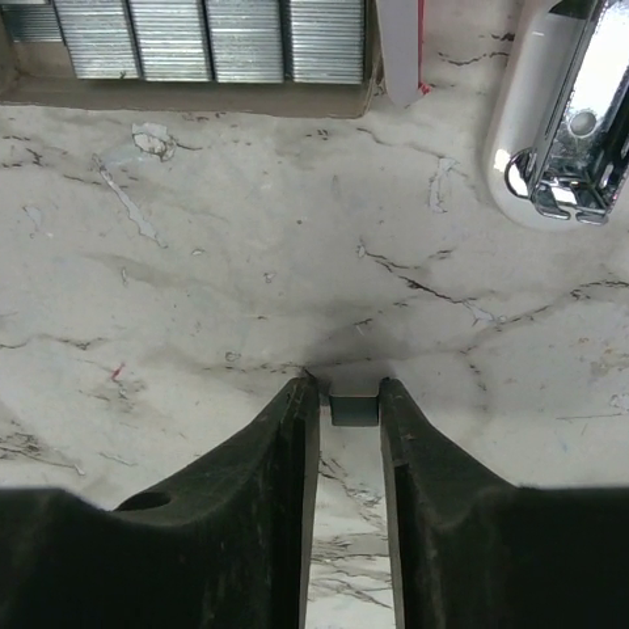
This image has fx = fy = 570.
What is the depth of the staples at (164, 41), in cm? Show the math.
Real size ≈ 1.2 cm
Edge pixels: (137, 45), (206, 36)
Size in the image = √((206 − 137)² + (45 − 36)²) = 70 px
Distance from the camera = focal length × real size ÷ size in the image = 570 × 1.2 ÷ 70 = 9.8 cm
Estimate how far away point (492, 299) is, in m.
0.133
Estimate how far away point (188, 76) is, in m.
0.101
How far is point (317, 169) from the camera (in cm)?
11.7
